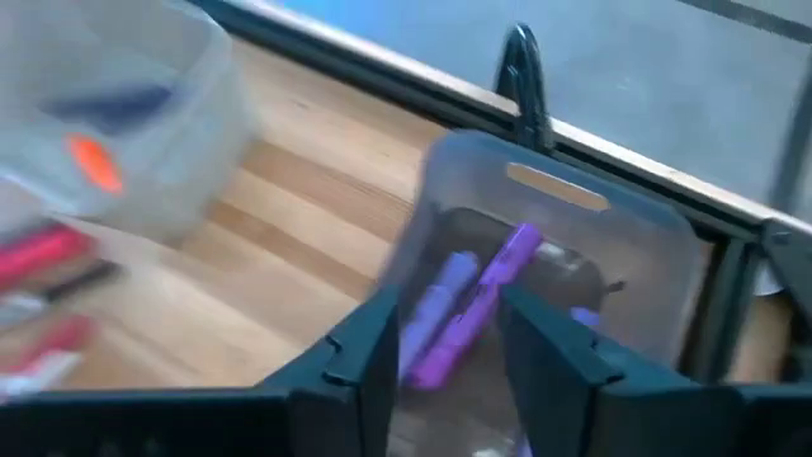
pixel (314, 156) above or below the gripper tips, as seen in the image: above
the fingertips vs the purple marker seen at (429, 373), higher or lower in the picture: higher
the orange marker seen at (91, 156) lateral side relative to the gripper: left
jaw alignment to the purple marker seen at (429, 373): left: 2 mm / down: 104 mm
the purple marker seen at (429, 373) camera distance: 235 mm
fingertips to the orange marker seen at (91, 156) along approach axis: 201 mm
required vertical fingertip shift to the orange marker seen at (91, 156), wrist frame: up: 1 mm
